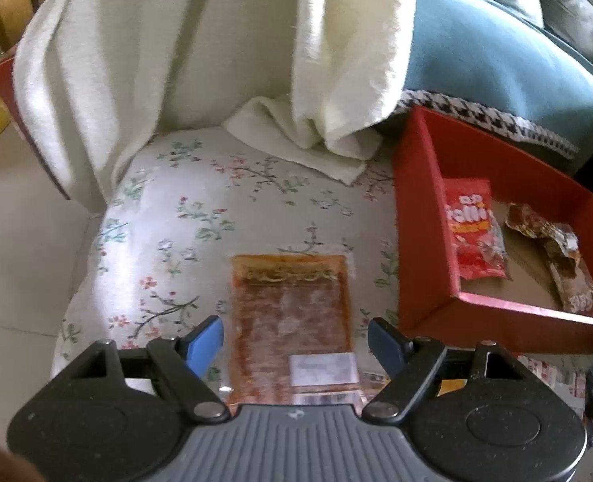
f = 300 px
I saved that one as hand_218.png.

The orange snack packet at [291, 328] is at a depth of 14.0 cm.
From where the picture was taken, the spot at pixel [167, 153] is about 24.2 cm away.
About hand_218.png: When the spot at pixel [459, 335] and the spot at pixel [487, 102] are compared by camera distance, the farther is the spot at pixel [487, 102].
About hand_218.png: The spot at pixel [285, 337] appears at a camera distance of 13.8 cm.
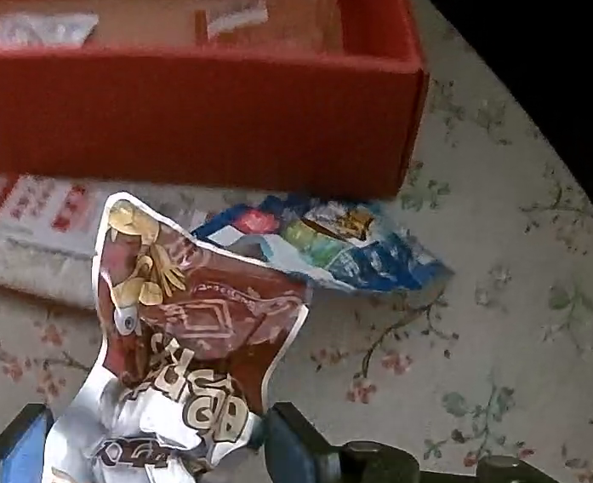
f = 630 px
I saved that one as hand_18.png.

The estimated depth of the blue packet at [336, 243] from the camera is 23.6 cm.
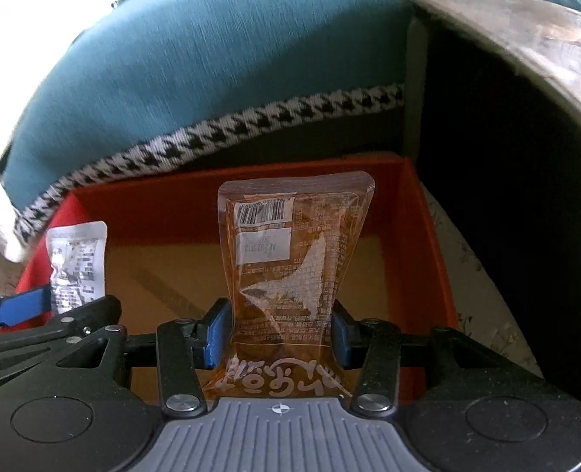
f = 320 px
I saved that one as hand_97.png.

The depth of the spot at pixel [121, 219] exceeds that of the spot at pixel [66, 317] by 12.7 cm.
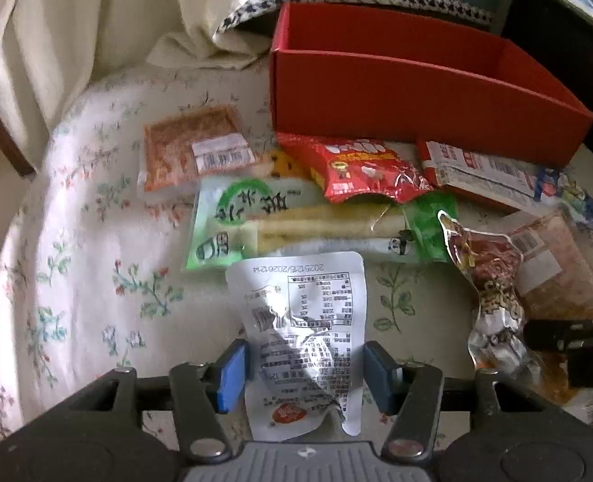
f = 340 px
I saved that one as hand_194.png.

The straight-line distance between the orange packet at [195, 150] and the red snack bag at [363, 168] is 11.0 cm.
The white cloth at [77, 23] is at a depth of 25.9 cm.
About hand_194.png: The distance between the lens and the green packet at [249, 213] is 19.4 cm.
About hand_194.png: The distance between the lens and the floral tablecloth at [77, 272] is 18.2 cm.
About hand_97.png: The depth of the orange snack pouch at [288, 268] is 14.4 cm.
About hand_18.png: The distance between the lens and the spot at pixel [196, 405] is 13.3 cm.
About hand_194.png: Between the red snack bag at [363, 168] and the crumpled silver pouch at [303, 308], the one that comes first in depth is the crumpled silver pouch.
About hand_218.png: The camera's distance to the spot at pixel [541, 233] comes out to 21.8 cm.
